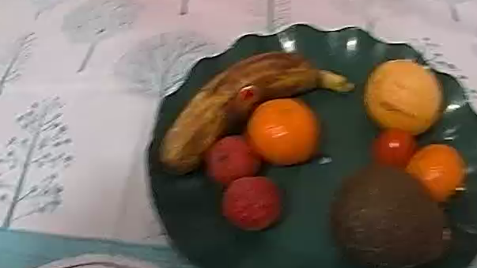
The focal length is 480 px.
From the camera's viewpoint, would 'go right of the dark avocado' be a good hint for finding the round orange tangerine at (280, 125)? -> no
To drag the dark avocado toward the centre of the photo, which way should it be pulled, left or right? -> left
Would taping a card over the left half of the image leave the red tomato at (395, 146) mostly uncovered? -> yes
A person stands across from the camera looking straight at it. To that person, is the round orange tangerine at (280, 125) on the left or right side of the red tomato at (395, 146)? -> right
